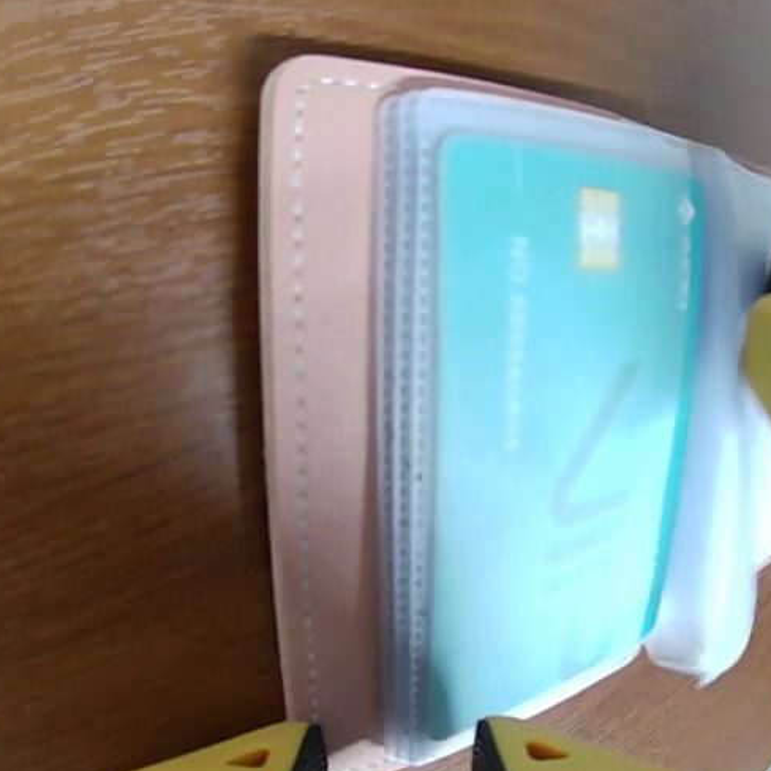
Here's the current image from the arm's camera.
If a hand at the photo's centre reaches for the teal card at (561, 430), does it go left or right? Right.
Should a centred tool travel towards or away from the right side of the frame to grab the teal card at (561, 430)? Towards.
